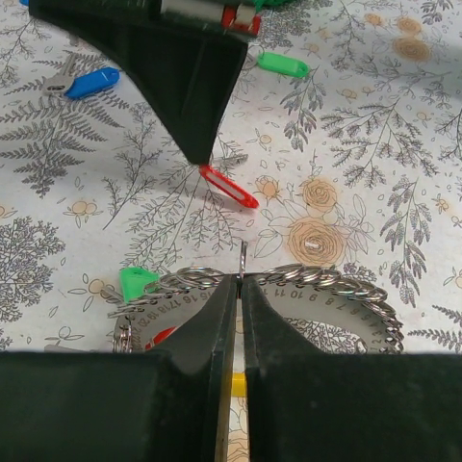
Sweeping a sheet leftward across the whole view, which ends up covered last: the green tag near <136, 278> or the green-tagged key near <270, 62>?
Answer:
the green tag
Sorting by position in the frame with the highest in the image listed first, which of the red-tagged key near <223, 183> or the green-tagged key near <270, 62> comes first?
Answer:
the green-tagged key
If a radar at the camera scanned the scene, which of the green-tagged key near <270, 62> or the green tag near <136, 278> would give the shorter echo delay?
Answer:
the green tag
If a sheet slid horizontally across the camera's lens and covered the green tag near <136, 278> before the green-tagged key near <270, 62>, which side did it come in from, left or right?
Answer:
left
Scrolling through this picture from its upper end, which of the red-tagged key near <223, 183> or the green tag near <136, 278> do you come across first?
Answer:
the red-tagged key
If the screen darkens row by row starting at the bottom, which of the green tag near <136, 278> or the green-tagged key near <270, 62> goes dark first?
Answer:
the green tag
